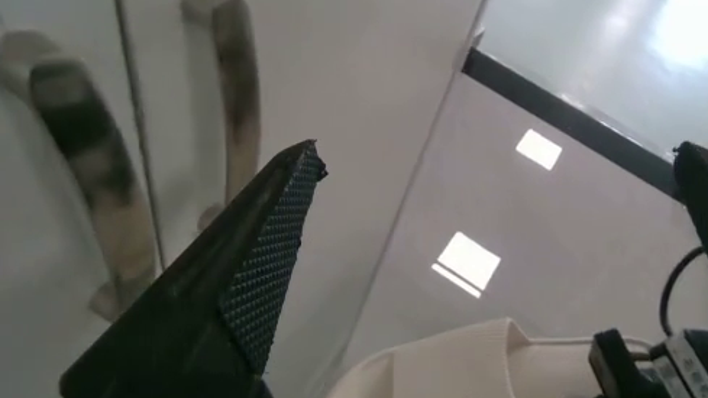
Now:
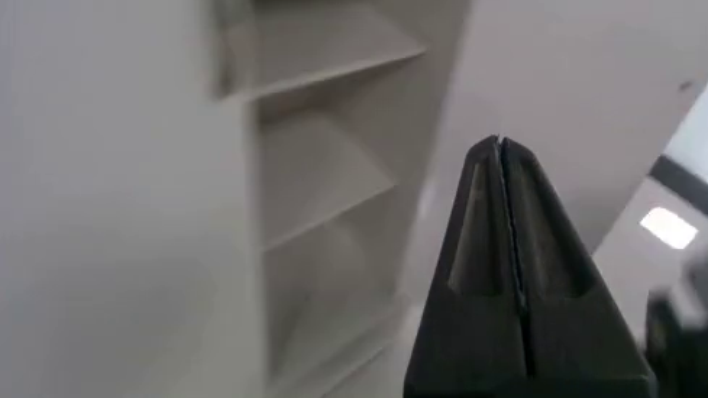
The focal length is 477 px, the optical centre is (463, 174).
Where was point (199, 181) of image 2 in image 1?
out of view
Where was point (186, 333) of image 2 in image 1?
out of view
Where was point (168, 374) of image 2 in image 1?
out of view
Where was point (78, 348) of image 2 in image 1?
out of view
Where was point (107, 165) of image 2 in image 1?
out of view
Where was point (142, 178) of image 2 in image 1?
out of view
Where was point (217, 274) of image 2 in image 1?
out of view
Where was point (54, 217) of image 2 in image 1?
out of view
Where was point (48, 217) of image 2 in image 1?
out of view
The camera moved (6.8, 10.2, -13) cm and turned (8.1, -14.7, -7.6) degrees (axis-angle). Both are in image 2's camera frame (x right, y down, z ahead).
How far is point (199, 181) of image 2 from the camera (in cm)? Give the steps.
In image 1: out of view, so can't triangulate
Estimated depth ~ 29.2 cm
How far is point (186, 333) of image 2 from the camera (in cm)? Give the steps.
In image 1: out of view, so can't triangulate
Estimated depth ~ 35.0 cm
